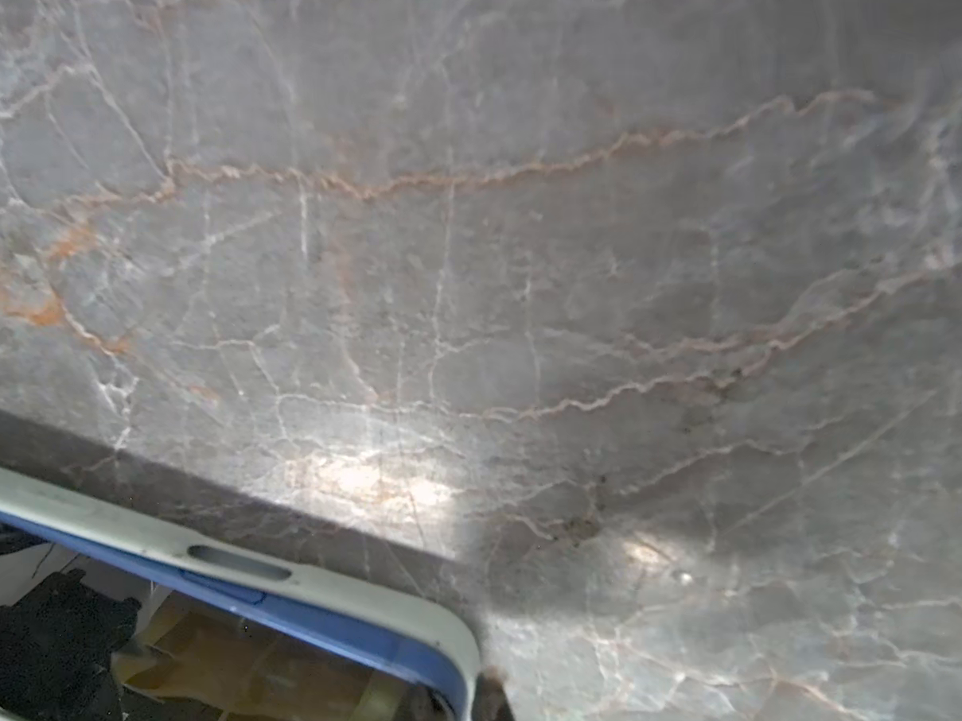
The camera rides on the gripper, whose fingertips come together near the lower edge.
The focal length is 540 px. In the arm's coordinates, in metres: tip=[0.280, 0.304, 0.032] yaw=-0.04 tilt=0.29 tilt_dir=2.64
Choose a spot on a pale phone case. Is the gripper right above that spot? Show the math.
Pale phone case: at (35, 491)
Where the gripper would land: (454, 681)
Offset right in the picture ≈ -0.092 m
Offset up in the picture ≈ 0.025 m
Picture right, in the arm's axes = (cos(yaw), sin(yaw)) = (cos(-0.04), sin(-0.04)) = (0.999, -0.040)
Picture up, in the arm's axes = (-sin(yaw), cos(yaw)) = (0.040, 0.999)
Move = offset right × picture right + offset up × picture up = -0.092 × (0.999, -0.040) + 0.025 × (0.040, 0.999) = (-0.091, 0.029) m
Target = tip + move = (0.280, 0.304) + (-0.091, 0.029) = (0.189, 0.333) m
Distance to move = √((-0.091)² + 0.029²) = 0.096 m
Lined up (within 0.02 m)? 0.096 ≥ 0.02, so no
